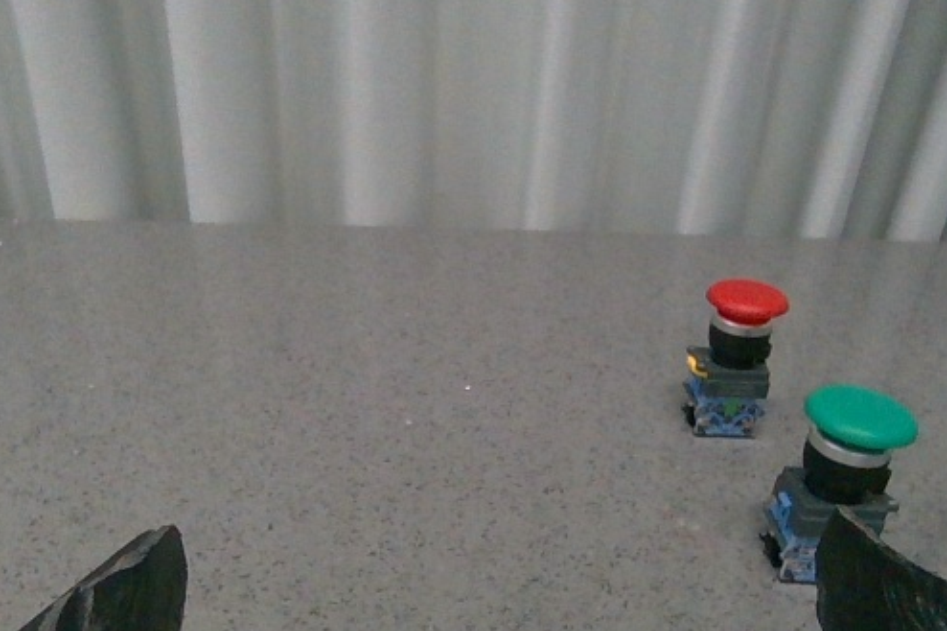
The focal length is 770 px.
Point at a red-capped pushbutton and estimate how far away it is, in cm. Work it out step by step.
Pixel: (748, 303)
Edge pixels: (710, 302), (786, 302)
Size in the image = 786 - 710 = 76 px
Physical size ~ 3.5 cm
Depth = focal length * physical size / size in the image = 770 * 3.5 / 76 = 35.5 cm
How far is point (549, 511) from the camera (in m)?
0.346
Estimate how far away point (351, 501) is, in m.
0.350
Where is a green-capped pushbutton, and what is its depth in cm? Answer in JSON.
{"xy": [859, 419], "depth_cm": 27.7}
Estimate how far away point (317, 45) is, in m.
0.642
